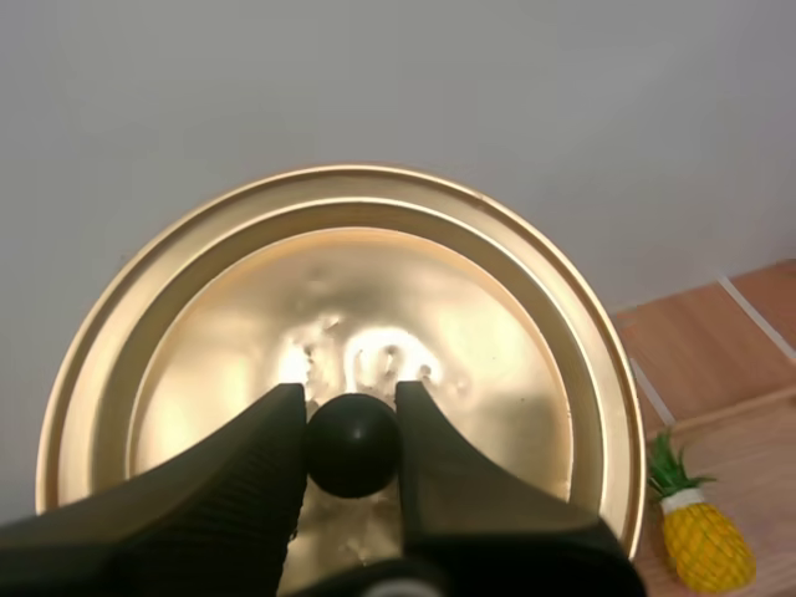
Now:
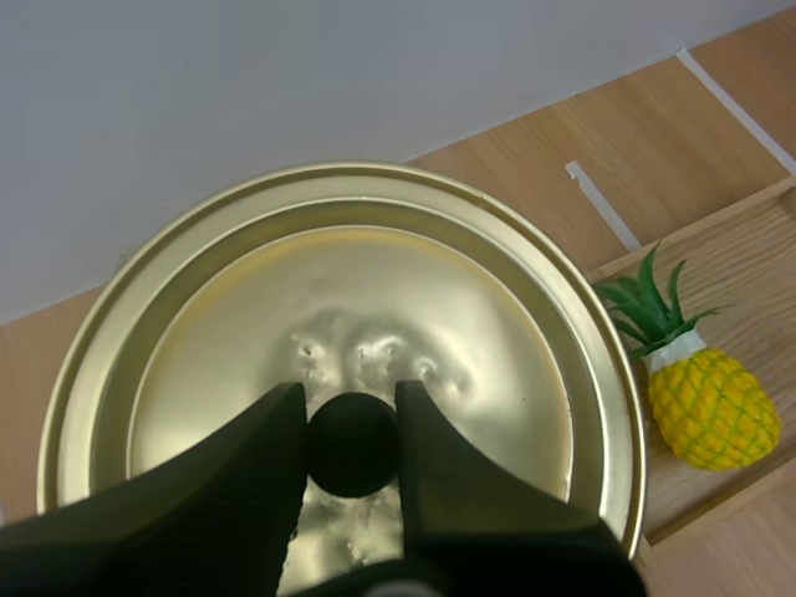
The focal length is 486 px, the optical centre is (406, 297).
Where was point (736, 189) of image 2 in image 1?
[759, 388]
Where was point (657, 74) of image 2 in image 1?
[701, 295]
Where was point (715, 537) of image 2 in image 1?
out of view
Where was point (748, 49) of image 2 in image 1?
[778, 281]
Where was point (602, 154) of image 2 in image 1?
[652, 353]
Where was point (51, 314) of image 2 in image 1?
hidden
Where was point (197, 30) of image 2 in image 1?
hidden
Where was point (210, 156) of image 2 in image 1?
hidden
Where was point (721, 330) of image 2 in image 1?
[734, 495]
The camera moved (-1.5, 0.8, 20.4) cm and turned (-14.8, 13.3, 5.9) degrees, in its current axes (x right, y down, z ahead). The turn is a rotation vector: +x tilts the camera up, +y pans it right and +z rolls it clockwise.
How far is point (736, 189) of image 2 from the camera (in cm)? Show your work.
In image 1: (759, 388)
Lens distortion: small
Corrected for the turn = (759, 388) rotated by (14.8, -13.3, -5.9) degrees = (608, 231)
Disparity in x = 608 - 736 = -128 px
Pixels from centre = 608 - 406 = 202 px
Depth = (focal length · move right - pixels from centre · move ahead) / disparity = (486 · (-1.5) - 202 · 20.4) / (-128) = (-729 - 4120.8) / (-128) = -4849.8 / (-128) = 37.9 cm
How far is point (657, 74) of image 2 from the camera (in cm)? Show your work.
In image 1: (701, 295)
Lens distortion: small
Corrected for the turn = (701, 295) rotated by (14.8, -13.3, -5.9) degrees = (564, 150)
Disparity in x = 564 - 657 = -93 px
Pixels from centre = 564 - 406 = 158 px
Depth = (focal length · move right - pixels from centre · move ahead) / disparity = (486 · (-1.5) - 158 · 20.4) / (-93) = (-729 - 3223.2) / (-93) = -3952.2 / (-93) = 42.5 cm
